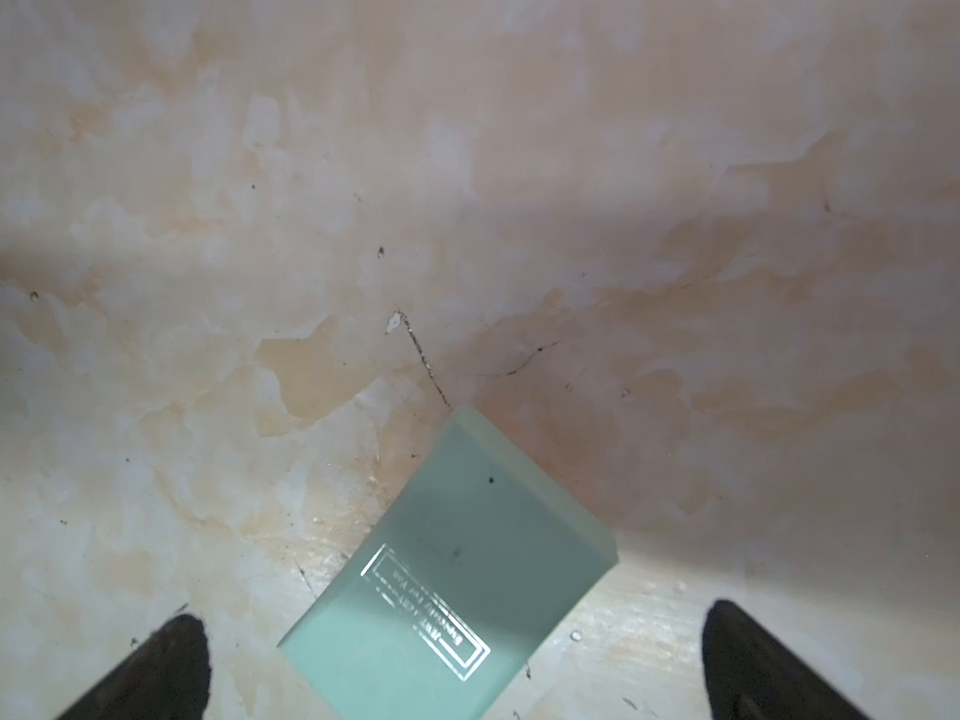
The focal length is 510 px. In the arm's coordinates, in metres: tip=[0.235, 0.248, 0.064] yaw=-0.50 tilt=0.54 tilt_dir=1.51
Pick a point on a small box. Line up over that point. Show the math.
Small box: pixel (486, 552)
Where the gripper would land: (493, 569)
Offset right in the picture ≈ -0.001 m
Offset up in the picture ≈ 0.004 m
Picture right, in the arm's axes = (cos(yaw), sin(yaw)) = (cos(-0.50), sin(-0.50)) = (0.878, -0.479)
Picture up, in the arm's axes = (-sin(yaw), cos(yaw)) = (0.479, 0.878)
Move = offset right × picture right + offset up × picture up = -0.001 × (0.878, -0.479) + 0.004 × (0.479, 0.878) = (0.001, 0.004) m
Target = tip + move = (0.235, 0.248) + (0.001, 0.004) = (0.236, 0.252) m
Distance to move = √(0.001² + 0.004²) = 0.004 m
Lined up before moving (within 0.02 m)? 0.004 < 0.02, so yes
